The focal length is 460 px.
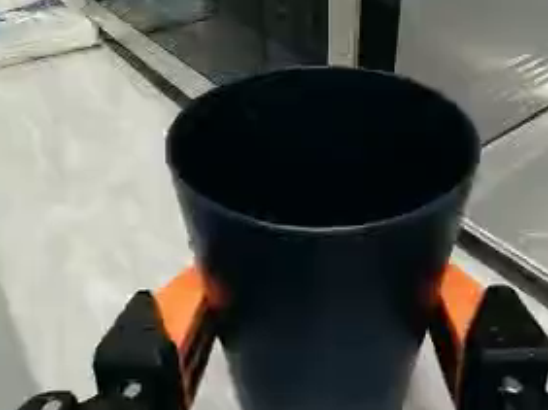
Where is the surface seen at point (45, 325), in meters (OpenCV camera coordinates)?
(-0.140, 0.074, 0.307)

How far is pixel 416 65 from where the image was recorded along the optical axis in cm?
25.1

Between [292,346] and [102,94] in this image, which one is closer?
[292,346]

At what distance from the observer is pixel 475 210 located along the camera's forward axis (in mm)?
336

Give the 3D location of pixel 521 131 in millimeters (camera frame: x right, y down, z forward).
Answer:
(216, -64, 385)

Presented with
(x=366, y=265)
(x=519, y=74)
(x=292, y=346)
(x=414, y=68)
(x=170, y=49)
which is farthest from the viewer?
(x=170, y=49)

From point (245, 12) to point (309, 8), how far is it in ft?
0.232

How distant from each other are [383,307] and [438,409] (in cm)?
15.1

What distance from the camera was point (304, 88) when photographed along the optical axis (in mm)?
166

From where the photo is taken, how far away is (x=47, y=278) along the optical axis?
33.7cm

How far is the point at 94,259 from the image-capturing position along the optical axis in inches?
13.56

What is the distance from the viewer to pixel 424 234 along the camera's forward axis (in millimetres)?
108

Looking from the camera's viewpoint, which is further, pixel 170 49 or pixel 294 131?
pixel 170 49

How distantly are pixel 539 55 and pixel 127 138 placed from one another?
14.49 inches

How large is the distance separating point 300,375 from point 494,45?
0.257 metres

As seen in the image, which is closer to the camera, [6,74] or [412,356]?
[412,356]

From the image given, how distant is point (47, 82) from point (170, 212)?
29.3 centimetres

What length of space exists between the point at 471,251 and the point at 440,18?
0.160 metres

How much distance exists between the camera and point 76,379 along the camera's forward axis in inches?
10.83

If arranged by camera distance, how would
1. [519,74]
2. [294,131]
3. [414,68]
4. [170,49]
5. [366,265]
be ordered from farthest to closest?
[170,49]
[519,74]
[414,68]
[294,131]
[366,265]

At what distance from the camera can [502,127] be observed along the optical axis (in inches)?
14.43

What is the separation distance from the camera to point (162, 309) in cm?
14.6

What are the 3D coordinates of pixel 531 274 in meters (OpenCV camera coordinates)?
(0.162, 0.044, 0.280)
